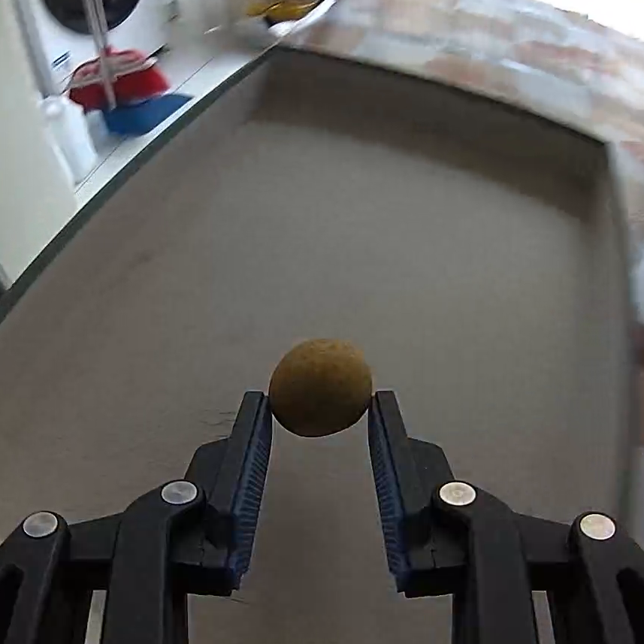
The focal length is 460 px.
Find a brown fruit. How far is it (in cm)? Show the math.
Position in the image: (322, 385)
Edge pixels: (269, 388), (371, 388)
Apparent size = 371 - 269 = 102 px
True size ~ 2.6 cm
Distance from the camera = focal length * true size / apparent size = 460 * 2.6 / 102 = 11.7 cm
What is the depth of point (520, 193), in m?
0.23
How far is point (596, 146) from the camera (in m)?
0.21
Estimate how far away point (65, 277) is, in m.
0.17
